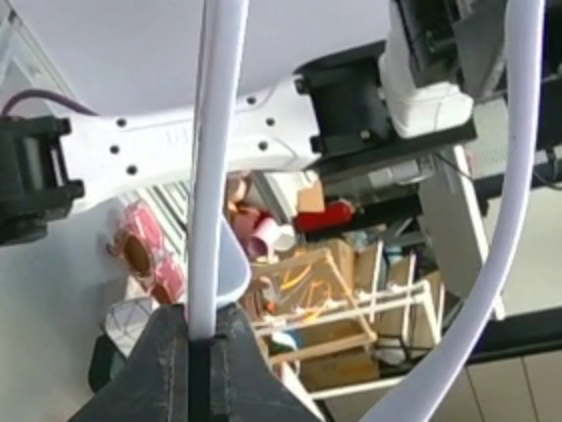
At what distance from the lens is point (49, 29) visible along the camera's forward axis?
867 millimetres

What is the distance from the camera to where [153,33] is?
87.6 centimetres

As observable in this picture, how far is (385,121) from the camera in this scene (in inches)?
23.65

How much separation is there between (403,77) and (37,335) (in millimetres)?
437

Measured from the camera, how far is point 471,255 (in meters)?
1.080

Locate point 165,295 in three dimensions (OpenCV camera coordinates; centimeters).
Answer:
(-14.5, 10.4, 95.8)

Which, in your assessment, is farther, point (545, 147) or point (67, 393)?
point (545, 147)

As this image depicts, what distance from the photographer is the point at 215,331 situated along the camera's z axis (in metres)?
0.126

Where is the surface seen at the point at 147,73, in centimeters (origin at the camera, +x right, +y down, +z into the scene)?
(-16.2, -16.5, 92.9)

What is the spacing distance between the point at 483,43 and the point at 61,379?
64.5 centimetres

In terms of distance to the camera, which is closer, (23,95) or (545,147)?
(23,95)

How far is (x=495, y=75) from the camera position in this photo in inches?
7.87

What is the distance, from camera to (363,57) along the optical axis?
607 mm

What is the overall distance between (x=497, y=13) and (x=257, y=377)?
11.7 centimetres

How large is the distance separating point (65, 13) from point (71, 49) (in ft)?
0.175

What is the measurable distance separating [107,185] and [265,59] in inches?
15.46

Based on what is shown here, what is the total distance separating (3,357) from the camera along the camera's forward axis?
667 mm

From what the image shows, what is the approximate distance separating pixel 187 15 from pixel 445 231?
491 millimetres

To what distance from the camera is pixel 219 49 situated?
108 millimetres

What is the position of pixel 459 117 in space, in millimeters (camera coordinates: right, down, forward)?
(124, -66, 570)
